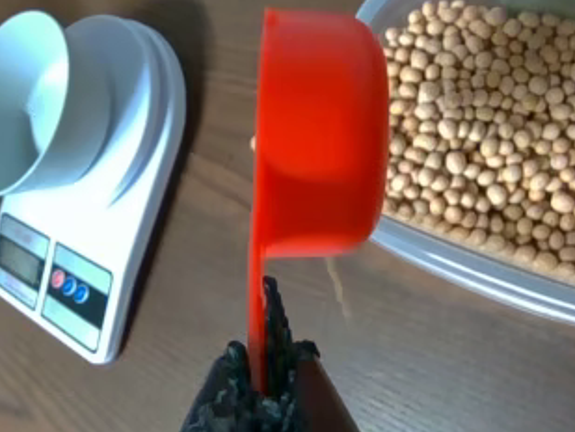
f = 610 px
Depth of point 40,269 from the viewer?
It's 0.421m away.

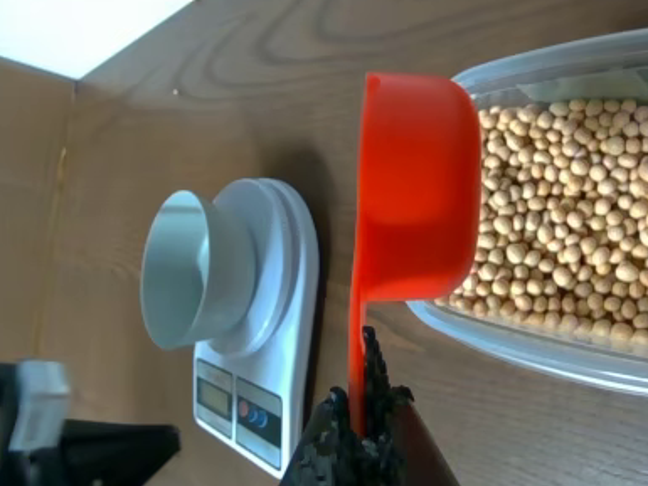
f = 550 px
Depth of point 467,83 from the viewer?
It's 0.237m away.

